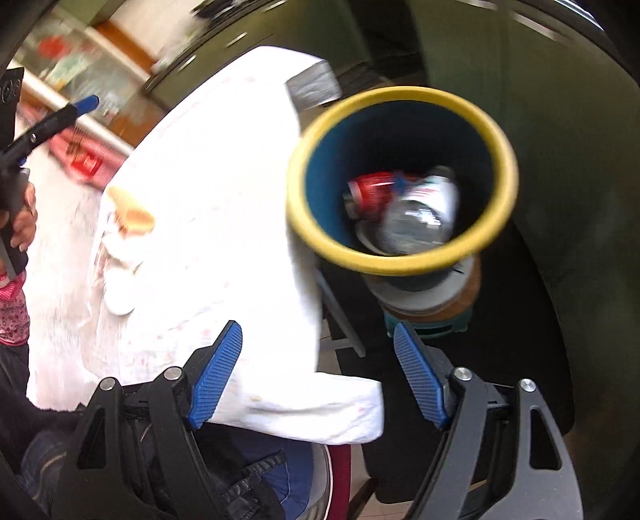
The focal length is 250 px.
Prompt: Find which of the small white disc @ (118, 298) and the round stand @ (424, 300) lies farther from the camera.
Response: round stand

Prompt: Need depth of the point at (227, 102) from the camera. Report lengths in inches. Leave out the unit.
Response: 12.2

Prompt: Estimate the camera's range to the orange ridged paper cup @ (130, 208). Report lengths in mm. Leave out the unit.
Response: 229

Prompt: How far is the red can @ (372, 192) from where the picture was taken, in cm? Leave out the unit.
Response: 29.6

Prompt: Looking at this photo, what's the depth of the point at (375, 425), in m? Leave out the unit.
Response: 0.220

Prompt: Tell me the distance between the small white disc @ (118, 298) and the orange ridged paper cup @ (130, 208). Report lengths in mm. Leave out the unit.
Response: 109

